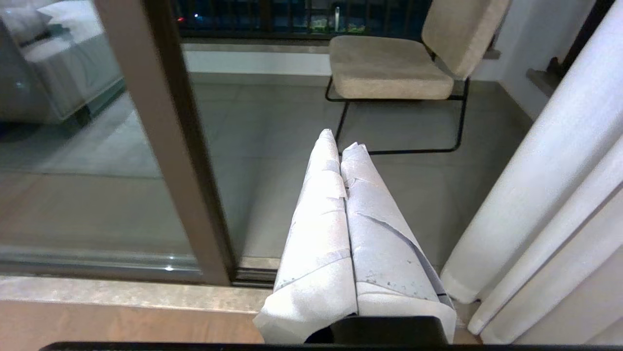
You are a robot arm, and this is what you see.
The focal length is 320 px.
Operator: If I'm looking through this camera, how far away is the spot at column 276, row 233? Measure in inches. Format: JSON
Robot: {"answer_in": 50}
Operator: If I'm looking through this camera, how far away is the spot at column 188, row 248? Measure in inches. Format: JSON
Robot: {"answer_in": 45}
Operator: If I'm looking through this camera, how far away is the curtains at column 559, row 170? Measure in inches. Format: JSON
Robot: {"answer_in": 24}
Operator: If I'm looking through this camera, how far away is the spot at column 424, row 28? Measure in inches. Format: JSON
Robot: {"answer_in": 69}
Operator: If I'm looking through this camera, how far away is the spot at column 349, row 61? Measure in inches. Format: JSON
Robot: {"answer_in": 61}
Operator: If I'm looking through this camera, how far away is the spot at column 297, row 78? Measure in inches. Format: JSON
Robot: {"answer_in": 85}
